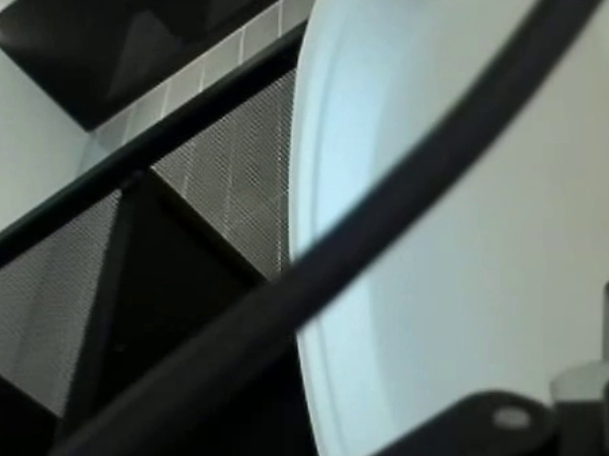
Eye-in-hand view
Measured from the camera, the spot at pixel [377, 405] is 27.2 centimeters away.
The camera sees the spot at pixel [114, 313] at a depth of 86.1 centimeters.
The distance between the lens and the spot at pixel [428, 23] is 23.7 centimeters.
The spot at pixel [235, 130] has a depth from the camera of 105.4 centimeters.
